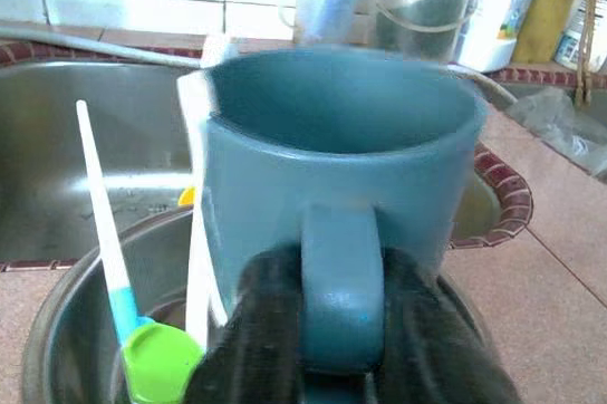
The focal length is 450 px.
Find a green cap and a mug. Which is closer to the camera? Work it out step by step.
Green cap: at (160, 354), depth ≈ 14.2 cm
Mug: at (291, 156), depth ≈ 9.0 cm
Comparison: 9.0 < 14.2
Answer: mug
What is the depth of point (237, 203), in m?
0.107
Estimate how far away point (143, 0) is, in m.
0.499
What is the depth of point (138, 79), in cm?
46.1
